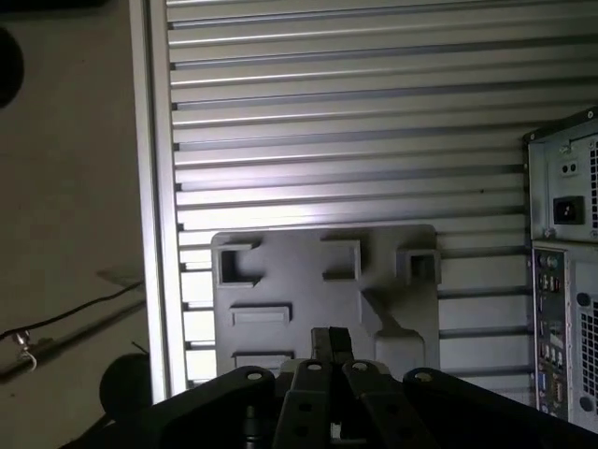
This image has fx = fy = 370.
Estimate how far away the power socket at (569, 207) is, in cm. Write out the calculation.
Actual size ≈ 2.3 cm
Edge pixels: (569, 196), (569, 224)
Apparent size = 224 - 196 = 28 px
Depth = focal length × actual size / apparent size = 370 × 2.3 / 28 = 30.4 cm
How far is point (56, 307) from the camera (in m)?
1.198
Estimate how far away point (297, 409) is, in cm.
8.6
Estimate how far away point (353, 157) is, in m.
0.357
